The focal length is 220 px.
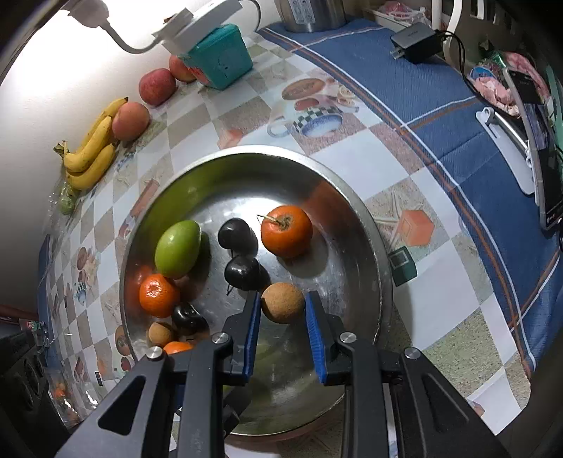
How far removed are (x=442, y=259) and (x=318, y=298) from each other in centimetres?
10.7

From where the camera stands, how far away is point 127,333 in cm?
16.0

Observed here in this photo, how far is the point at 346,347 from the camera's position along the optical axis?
73 mm

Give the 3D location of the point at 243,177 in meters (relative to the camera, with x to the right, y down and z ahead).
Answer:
(-0.032, -0.056, 0.180)

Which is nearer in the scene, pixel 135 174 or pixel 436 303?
pixel 436 303

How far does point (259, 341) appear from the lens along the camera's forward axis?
15.8 centimetres

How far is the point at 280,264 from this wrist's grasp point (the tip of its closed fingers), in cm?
4.2

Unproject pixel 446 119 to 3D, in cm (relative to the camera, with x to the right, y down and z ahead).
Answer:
(17.8, -13.2, 15.1)

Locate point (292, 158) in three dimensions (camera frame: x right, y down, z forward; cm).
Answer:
(0.8, -6.1, 14.8)

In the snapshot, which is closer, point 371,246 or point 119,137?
point 371,246

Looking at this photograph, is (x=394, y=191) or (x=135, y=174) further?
(x=135, y=174)

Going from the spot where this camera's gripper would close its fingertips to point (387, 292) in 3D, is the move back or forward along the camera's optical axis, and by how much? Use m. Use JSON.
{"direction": "back", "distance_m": 0.018}

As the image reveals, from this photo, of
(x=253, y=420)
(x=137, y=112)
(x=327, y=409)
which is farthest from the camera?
(x=137, y=112)

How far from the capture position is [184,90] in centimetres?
28.9

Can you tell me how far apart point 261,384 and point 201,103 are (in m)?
0.35

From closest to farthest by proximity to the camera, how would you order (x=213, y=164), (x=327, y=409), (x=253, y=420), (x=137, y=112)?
(x=327, y=409) → (x=253, y=420) → (x=213, y=164) → (x=137, y=112)

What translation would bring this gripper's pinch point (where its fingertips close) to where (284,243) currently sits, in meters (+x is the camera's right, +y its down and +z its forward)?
(0.001, -0.035, 0.011)

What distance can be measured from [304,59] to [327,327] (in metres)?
0.33

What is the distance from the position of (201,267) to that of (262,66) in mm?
294

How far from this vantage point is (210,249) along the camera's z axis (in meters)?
0.19

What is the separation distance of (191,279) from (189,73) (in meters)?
0.35

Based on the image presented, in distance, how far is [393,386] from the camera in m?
0.06

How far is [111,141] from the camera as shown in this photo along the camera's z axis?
28.7 cm

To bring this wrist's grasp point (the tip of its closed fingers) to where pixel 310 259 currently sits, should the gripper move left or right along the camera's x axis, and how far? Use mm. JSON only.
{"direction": "right", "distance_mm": 21}

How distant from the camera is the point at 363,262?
0.425 feet

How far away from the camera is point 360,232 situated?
0.13 meters

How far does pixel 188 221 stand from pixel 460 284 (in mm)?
233
